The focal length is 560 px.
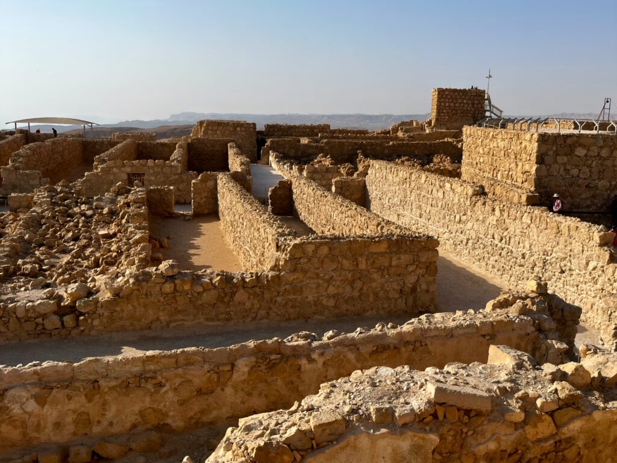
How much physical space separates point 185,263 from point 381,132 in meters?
25.0

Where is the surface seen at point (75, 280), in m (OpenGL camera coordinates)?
(-3.23, -0.68, -7.78)

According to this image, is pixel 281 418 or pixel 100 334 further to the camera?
pixel 100 334

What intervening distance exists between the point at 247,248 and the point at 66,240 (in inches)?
134

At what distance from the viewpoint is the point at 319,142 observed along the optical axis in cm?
2361

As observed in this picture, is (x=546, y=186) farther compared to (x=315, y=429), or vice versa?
(x=546, y=186)

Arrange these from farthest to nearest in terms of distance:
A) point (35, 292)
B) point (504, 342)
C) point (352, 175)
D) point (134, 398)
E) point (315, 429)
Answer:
point (352, 175) → point (35, 292) → point (504, 342) → point (134, 398) → point (315, 429)

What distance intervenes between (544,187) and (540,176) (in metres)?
0.28

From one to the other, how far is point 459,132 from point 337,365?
2442cm

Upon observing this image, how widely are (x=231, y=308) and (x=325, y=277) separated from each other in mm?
1275

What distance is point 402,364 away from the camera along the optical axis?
5.37 meters

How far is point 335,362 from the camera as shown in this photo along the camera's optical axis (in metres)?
5.12

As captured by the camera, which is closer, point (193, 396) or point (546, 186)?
point (193, 396)

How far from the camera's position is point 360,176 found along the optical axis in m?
17.9

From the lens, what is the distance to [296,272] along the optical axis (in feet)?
23.2

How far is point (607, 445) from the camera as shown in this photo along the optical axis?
4.01 m

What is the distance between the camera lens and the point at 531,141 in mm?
12758

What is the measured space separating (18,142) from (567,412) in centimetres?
2818

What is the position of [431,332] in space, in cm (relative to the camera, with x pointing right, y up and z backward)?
(120, -99, -549)

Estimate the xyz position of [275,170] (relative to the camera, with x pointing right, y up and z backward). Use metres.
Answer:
(-1.34, 2.44, -22.42)

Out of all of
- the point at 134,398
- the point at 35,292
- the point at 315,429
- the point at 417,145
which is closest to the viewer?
the point at 315,429

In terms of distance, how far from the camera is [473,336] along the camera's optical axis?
564 cm

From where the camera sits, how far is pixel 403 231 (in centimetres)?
778
